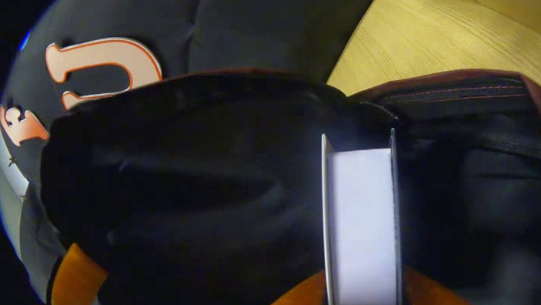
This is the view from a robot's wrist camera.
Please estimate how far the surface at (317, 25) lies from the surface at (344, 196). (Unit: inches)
roughly 17.4 in

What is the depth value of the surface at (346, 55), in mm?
About 486 mm from the camera.

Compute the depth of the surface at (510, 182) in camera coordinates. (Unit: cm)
That's 11.1 cm.

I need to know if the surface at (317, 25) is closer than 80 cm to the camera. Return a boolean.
true

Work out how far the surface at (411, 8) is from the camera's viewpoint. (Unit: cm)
Roughly 27.5 cm.

